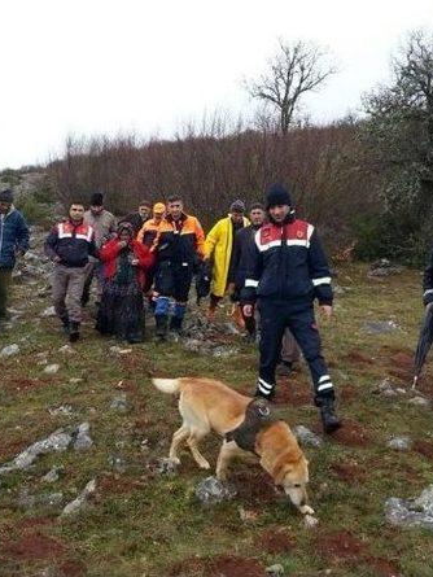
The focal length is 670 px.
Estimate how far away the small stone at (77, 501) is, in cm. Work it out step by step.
Opposite edges: (96, 481), (61, 517)
Physical span: about 34.8 cm
Span in the image = sqrt((96 - 61)^2 + (517 - 481)^2) = 50 px
Depth = focal length * physical span / span in the image = 670 * 34.8 / 50 = 466.3 cm
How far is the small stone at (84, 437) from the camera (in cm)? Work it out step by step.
Opposite edges: (83, 422), (83, 449)
Physical span: about 23.2 cm
Span in the image = 449 - 422 = 27 px
Depth = focal length * physical span / span in the image = 670 * 23.2 / 27 = 575.7 cm
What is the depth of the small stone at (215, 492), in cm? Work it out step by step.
Opposite edges: (194, 491), (236, 491)
Physical span: about 29.3 cm
Span in the image = 236 - 194 = 42 px
Depth = focal length * physical span / span in the image = 670 * 29.3 / 42 = 467.4 cm
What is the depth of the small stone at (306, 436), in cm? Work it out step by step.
Opposite edges: (293, 428), (321, 446)
Physical span: about 27.9 cm
Span in the image = sqrt((321 - 293)^2 + (446 - 428)^2) = 33 px
Depth = focal length * physical span / span in the image = 670 * 27.9 / 33 = 566.5 cm
